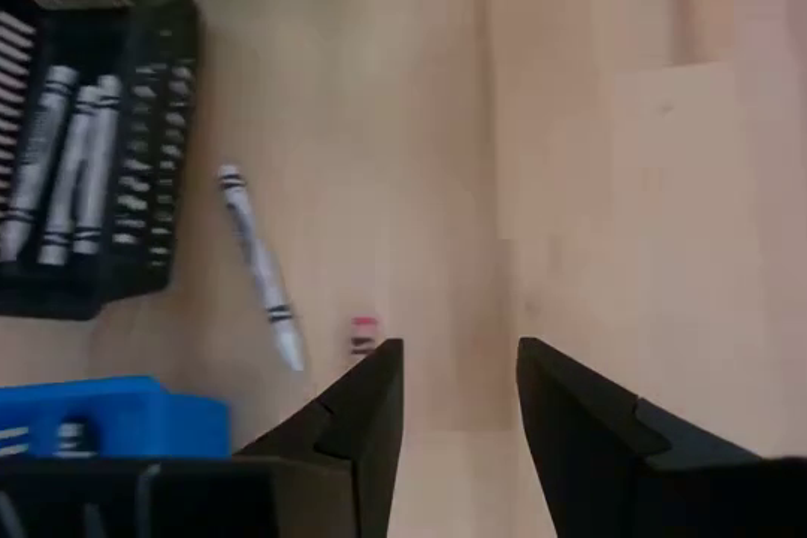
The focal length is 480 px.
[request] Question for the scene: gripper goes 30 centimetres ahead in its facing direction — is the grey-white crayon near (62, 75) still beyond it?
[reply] nope
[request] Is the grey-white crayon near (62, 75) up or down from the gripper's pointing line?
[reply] It's up.
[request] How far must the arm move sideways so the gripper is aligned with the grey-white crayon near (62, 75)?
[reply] 0.175 metres to the left, roughly.
